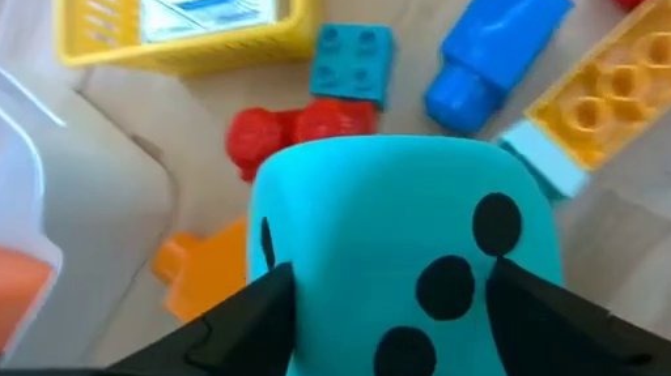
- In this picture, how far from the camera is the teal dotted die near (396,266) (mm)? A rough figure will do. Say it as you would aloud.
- Ninety-two millimetres.
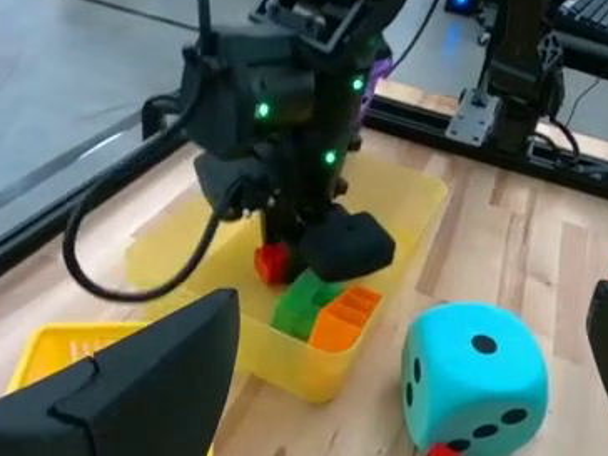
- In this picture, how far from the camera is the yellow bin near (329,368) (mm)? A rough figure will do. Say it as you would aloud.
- Three hundred fifty-four millimetres.
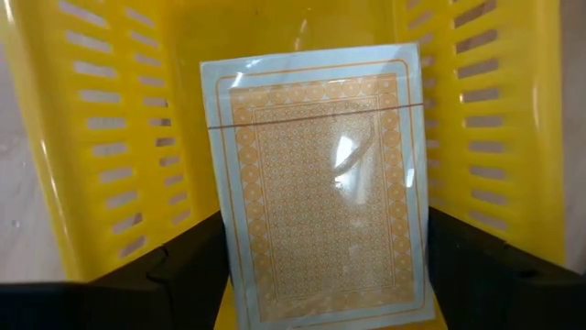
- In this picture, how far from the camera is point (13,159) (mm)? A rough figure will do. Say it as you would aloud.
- One hundred twenty millimetres.
